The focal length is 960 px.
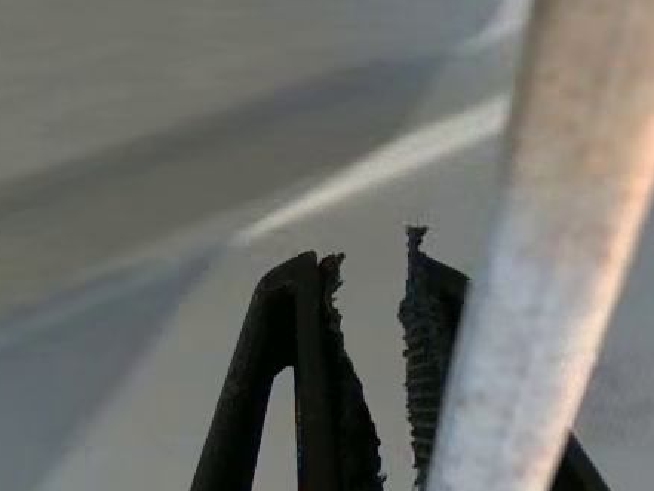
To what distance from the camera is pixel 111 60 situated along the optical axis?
305mm

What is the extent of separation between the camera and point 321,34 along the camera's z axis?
37.7 centimetres

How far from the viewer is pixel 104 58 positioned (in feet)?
0.99

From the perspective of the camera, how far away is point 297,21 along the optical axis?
364 millimetres

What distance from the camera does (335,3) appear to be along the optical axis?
373mm

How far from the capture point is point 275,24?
0.36 metres
